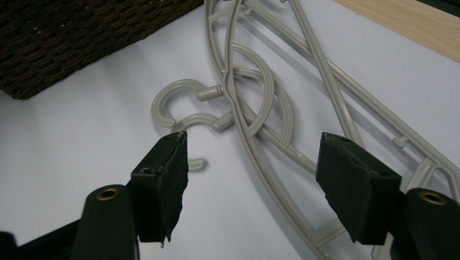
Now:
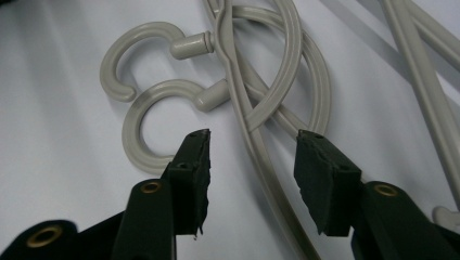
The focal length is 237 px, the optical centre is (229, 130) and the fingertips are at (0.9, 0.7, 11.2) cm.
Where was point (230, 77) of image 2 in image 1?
[233, 109]
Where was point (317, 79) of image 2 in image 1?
[284, 107]
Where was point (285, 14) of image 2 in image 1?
[263, 72]
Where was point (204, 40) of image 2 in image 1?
[217, 89]
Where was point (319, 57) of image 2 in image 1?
[284, 94]
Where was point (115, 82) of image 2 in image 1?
[161, 115]
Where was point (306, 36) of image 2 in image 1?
[276, 83]
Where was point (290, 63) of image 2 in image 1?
[268, 98]
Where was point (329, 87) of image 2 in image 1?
[291, 111]
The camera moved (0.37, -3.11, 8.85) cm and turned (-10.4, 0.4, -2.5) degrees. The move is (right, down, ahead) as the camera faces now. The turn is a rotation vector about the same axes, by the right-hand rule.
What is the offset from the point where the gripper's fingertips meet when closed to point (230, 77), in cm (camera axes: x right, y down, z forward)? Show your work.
Same point in image 1: (233, 109)
Lens distortion: small
Corrected for the turn = (233, 109) rotated by (10.4, -0.4, 2.5) degrees = (233, 65)
Disparity in y = 65 - 77 = -12 px
Pixels from centre = 65 - 130 = -65 px
Depth = (focal length * move down - pixels from centre * move ahead) / disparity = (237 * (-3.11) - (-65) * 8.85) / (-12) = (-737.07 - (-575.25)) / (-12) = -161.82 / (-12) = 13.5 cm
Right of the camera = (x - centre x) * depth / focal length = (230 - 229) * 13.5 / 237 = 0.1 cm
Down from the camera = (y - centre y) * depth / focal length = (77 - 130) * 13.5 / 237 = -3.0 cm
From the fingertips = (right, down, depth) - fingertips = (0.1, -3.0, 13.5) - (0.9, 0.7, 11.2) = (-0.8, -3.7, 2.3) cm
Between the fingers? no
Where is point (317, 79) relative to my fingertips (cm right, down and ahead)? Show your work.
Same point in image 1: (284, 107)
Lens distortion: small
Corrected for the turn = (284, 107) rotated by (10.4, -0.4, 2.5) degrees = (286, 65)
Disparity in x = 286 - 317 = -31 px
Pixels from centre = 286 - 229 = 57 px
Depth = (focal length * move right - pixels from centre * move ahead) / disparity = (237 * 0.37 - 57 * 8.85) / (-31) = (87.69 - 504.45) / (-31) = -416.76 / (-31) = 13.4 cm
Right of the camera = (x - centre x) * depth / focal length = (317 - 229) * 13.4 / 237 = 5.0 cm
Down from the camera = (y - centre y) * depth / focal length = (79 - 130) * 13.4 / 237 = -2.9 cm
From the fingertips = (right, down, depth) - fingertips = (5.0, -2.9, 13.4) - (0.9, 0.7, 11.2) = (4.1, -3.6, 2.2) cm
Between the fingers? no
